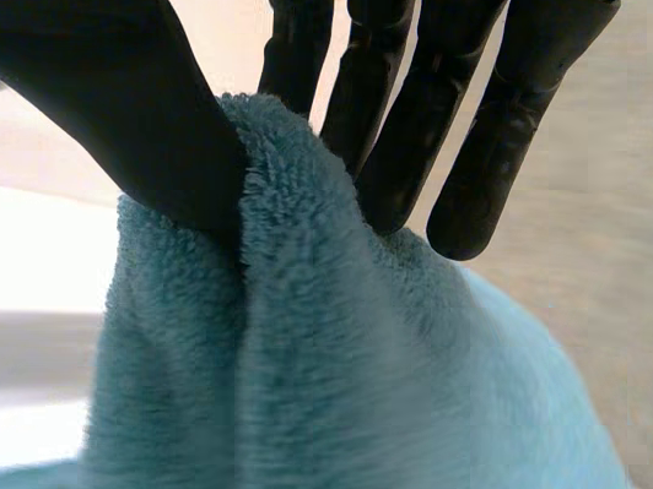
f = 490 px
Tell me the distance from the viewpoint to the point at (551, 177). Answer in inches. -> about 24.1 in
camera to the point at (572, 76) distance pls
Answer in inches. -> about 24.0 in
Is the point at (627, 55) more distant from the camera than 56 in? True or false? -> false
